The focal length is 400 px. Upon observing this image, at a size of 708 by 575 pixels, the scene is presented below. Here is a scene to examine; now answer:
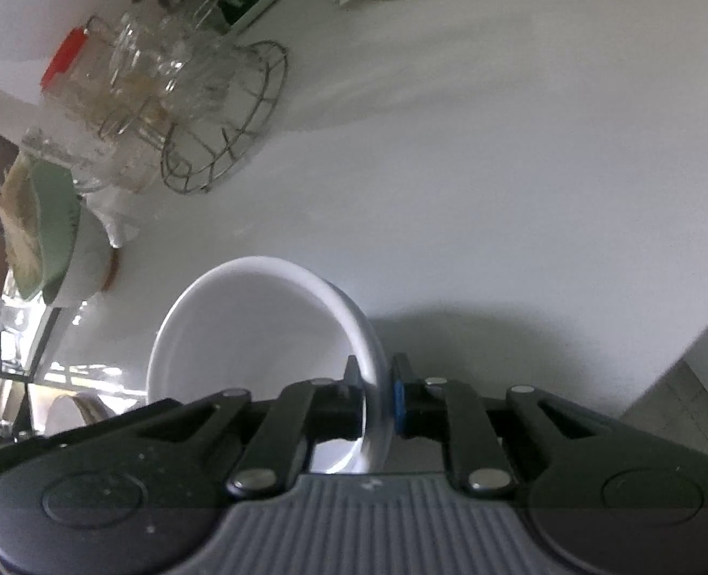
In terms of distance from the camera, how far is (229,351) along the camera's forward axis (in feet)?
0.57

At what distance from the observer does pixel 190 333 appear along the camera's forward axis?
6.40 inches

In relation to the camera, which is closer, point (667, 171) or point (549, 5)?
point (667, 171)

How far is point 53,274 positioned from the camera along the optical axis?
286 millimetres

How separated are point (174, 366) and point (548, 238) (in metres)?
0.18

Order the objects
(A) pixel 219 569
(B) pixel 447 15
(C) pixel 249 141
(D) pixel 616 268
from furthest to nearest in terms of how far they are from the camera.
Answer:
1. (C) pixel 249 141
2. (B) pixel 447 15
3. (D) pixel 616 268
4. (A) pixel 219 569

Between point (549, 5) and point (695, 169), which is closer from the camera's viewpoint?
point (695, 169)

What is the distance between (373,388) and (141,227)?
1.147 ft

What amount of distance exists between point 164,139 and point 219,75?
0.18m

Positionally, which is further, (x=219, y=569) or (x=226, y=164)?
(x=226, y=164)

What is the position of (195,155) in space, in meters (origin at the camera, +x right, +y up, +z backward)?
(-0.148, 0.121, -0.332)

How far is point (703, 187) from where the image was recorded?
0.406 feet

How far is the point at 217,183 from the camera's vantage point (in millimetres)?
304

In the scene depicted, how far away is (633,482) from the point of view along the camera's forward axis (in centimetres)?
4.7

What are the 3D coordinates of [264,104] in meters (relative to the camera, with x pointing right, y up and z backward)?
(-0.075, 0.151, -0.296)

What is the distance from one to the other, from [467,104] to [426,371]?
148 mm

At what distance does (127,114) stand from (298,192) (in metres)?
0.22

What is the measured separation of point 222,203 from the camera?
0.960 ft

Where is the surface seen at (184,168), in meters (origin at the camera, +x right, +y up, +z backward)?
(-0.162, 0.111, -0.339)

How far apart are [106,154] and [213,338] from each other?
31.3 cm

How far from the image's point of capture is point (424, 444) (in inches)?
6.44

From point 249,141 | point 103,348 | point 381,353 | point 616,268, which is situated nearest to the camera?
point 381,353

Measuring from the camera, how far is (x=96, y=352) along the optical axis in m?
0.36
